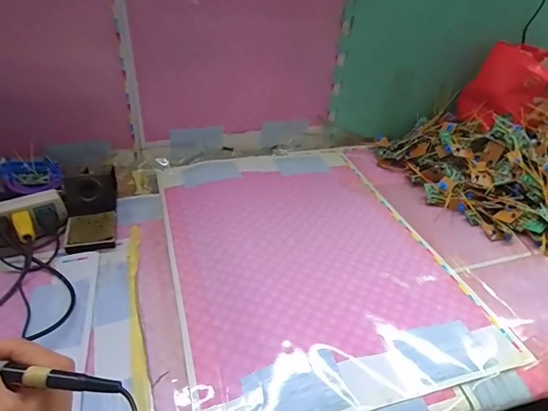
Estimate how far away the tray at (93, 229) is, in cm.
59.8
